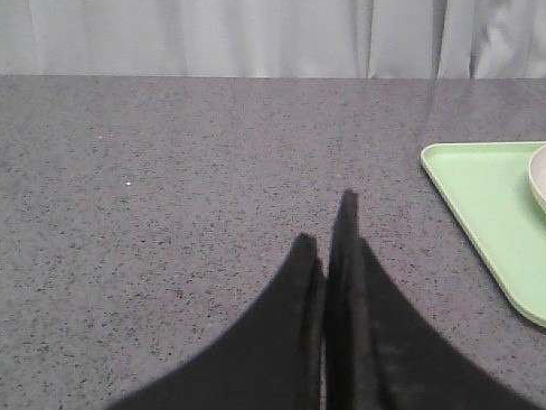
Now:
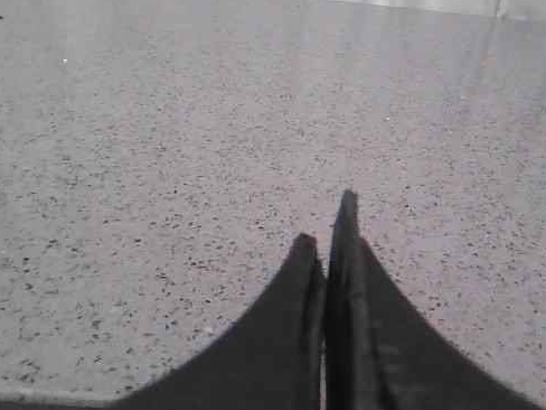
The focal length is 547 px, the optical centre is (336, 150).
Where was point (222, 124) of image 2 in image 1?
[100, 297]
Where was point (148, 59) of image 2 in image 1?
[22, 209]
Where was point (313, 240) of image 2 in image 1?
on the gripper
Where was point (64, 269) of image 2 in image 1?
out of view
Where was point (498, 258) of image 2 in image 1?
out of view
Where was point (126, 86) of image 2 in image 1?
[2, 257]
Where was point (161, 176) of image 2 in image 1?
[43, 386]
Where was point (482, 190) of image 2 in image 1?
hidden
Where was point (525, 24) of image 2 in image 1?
[393, 83]
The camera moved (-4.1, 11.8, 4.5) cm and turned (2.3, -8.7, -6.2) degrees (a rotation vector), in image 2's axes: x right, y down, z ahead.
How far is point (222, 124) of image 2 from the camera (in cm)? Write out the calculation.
Match in image 1: (100, 297)
Lens distortion: small
Corrected for the turn = (100, 297) rotated by (-2.3, 8.7, 6.2) degrees = (176, 291)
Disparity in y = 291 - 124 = 167 px
Pixels from centre = 291 - 150 = 141 px
Depth = (focal length × move down - pixels from centre × move ahead) / disparity = (547 × 11.8 - 141 × 4.5) / 167 = (6454.6 - 634.5) / 167 = 5820.1 / 167 = 34.9 cm
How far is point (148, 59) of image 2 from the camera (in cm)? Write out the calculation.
Match in image 1: (22, 209)
Lens distortion: small
Corrected for the turn = (22, 209) rotated by (-2.3, 8.7, 6.2) degrees = (118, 199)
Disparity in y = 199 - 59 = 140 px
Pixels from centre = 199 - 150 = 49 px
Depth = (focal length × move down - pixels from centre × move ahead) / disparity = (547 × 11.8 - 49 × 4.5) / 140 = (6454.6 - 220.5) / 140 = 6234.1 / 140 = 44.5 cm
